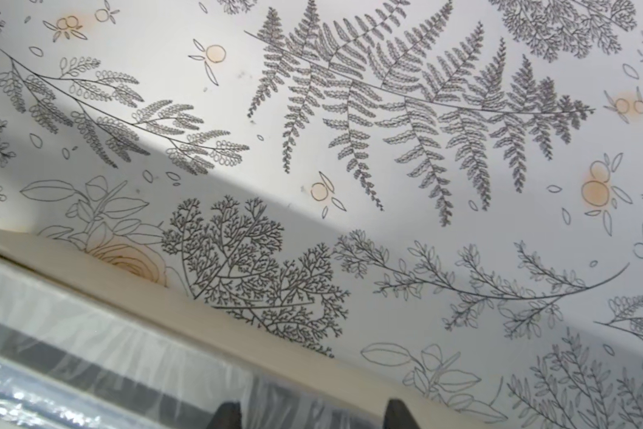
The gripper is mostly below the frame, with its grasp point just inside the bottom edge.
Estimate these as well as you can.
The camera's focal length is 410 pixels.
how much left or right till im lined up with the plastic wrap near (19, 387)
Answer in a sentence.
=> The TCP must translate sideways to align with the plastic wrap near (19, 387), by 6.9 cm to the left.
